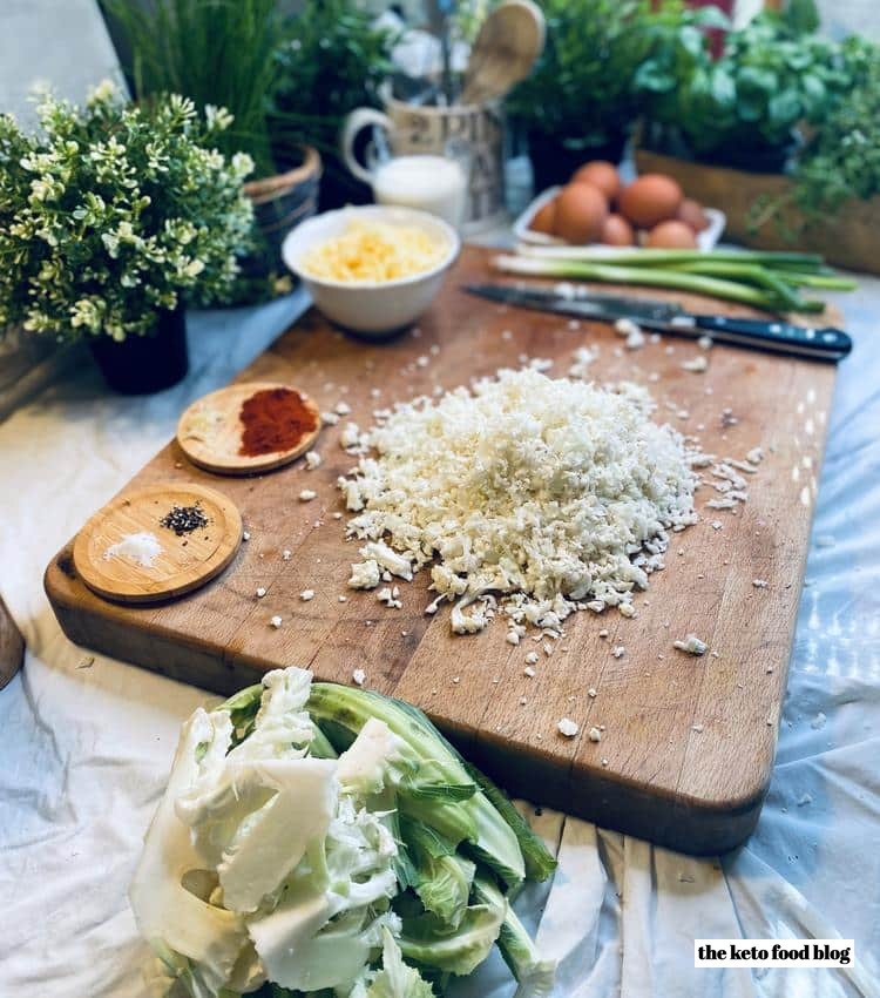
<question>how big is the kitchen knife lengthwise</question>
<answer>292 millimeters</answer>
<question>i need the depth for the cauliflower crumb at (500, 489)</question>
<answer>885 millimeters</answer>
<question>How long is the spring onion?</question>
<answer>281 millimeters</answer>
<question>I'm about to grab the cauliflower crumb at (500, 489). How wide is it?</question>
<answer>213 millimeters</answer>
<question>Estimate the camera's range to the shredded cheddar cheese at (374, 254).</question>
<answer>1057 millimeters</answer>
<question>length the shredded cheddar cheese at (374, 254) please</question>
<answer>107 millimeters</answer>
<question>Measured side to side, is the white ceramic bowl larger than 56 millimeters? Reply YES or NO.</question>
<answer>YES</answer>
